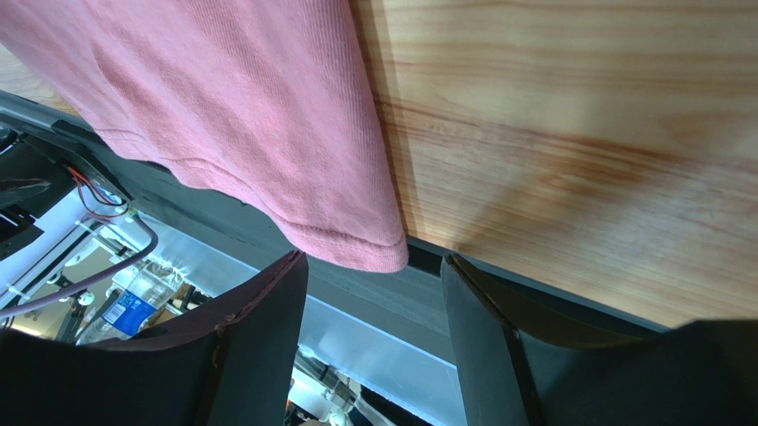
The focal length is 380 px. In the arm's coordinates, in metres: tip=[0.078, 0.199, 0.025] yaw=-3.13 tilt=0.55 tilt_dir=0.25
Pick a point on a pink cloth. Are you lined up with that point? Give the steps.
Pink cloth: pixel (214, 84)
Going straight down, the gripper lands at: (376, 248)
Error right in the image ≈ -0.063 m
Error up in the image ≈ 0.052 m
Image right, in the arm's axes = (cos(yaw), sin(yaw)) = (cos(-3.13), sin(-3.13)) = (-1.000, -0.012)
Image up, in the arm's axes = (-sin(yaw), cos(yaw)) = (0.012, -1.000)
Move = error right × image right + error up × image up = -0.063 × (-1.000, -0.012) + 0.052 × (0.012, -1.000) = (0.064, -0.051) m
Target = tip + move = (0.078, 0.199) + (0.064, -0.051) = (0.142, 0.148) m
Distance to move = √(0.064² + (-0.051)²) = 0.082 m
Lined up (within 0.02 m)? 0.082 ≥ 0.02, so no
